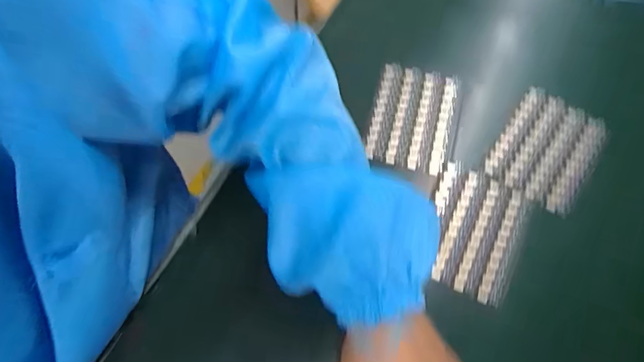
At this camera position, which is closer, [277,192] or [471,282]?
[277,192]

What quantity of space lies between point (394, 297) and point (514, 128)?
224mm

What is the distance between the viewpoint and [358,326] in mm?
239

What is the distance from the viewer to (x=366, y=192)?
9.67 inches

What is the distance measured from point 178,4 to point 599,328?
47.9 cm

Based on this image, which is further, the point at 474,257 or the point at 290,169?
the point at 474,257

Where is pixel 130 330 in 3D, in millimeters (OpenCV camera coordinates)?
(-188, 147, 393)

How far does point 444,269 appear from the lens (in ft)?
1.086

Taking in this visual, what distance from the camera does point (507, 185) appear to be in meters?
0.354

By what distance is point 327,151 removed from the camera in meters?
0.257

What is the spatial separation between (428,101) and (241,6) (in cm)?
20.2

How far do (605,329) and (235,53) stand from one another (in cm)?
44.1

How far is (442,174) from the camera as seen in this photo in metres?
0.356

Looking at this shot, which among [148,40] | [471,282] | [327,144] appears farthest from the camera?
[471,282]

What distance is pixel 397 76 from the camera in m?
0.389

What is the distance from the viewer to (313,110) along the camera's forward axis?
0.265 m

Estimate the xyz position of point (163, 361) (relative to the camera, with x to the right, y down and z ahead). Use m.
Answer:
(-0.148, 0.169, 0.373)

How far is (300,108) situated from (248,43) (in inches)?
2.10

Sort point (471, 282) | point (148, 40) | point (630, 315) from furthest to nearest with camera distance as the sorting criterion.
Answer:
point (630, 315) > point (471, 282) > point (148, 40)

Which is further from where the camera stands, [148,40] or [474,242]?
[474,242]

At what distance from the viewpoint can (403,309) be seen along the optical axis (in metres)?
0.241

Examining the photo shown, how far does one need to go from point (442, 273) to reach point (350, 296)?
129mm

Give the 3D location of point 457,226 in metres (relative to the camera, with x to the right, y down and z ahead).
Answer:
(0.116, 0.039, 0.343)
